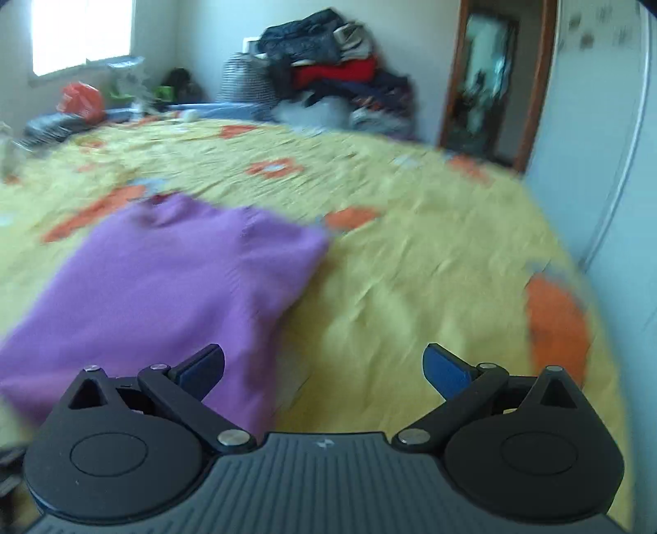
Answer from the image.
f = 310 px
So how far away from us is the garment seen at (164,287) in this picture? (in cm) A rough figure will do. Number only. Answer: 21
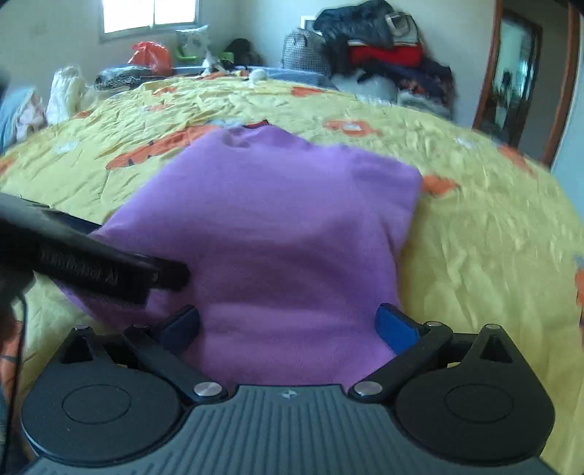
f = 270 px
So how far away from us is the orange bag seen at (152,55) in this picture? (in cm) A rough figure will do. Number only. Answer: 123
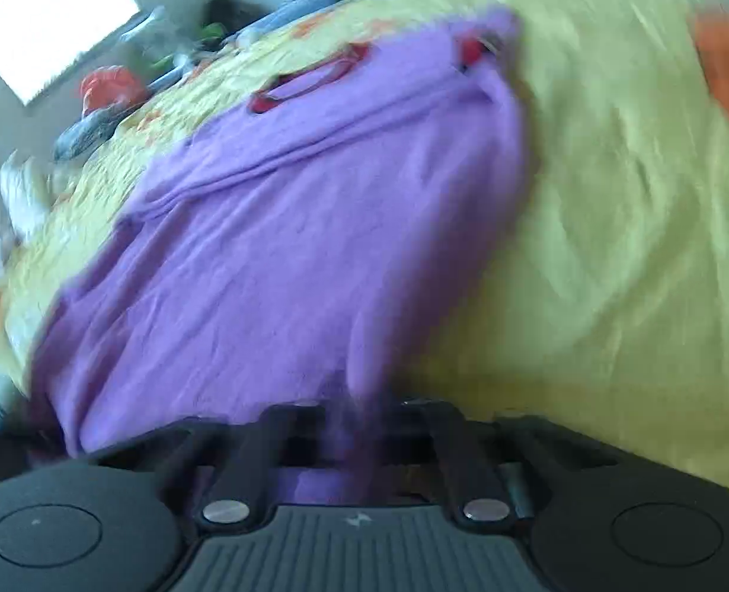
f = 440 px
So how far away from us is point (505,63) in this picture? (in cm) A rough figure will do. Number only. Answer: 28
